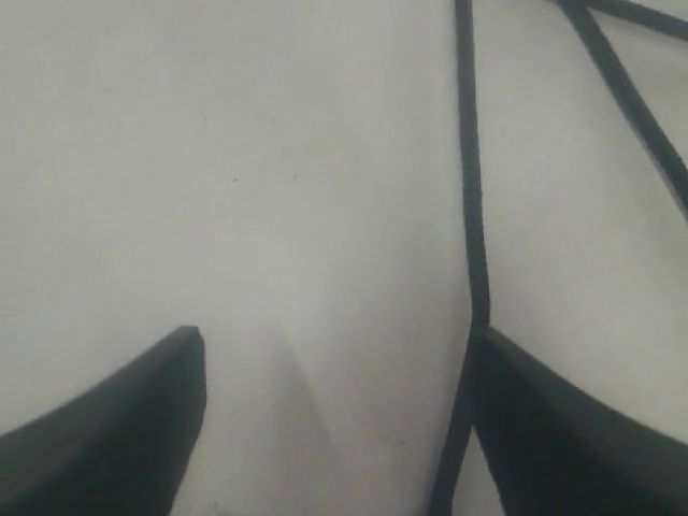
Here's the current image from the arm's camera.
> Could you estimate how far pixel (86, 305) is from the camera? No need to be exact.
20 cm.
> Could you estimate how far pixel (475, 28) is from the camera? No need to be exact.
21 cm.
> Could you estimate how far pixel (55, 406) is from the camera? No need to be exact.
19 cm.
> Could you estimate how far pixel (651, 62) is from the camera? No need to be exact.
20 cm.
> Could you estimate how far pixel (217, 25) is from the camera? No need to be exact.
23 cm.
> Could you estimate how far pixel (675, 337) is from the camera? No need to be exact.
18 cm.
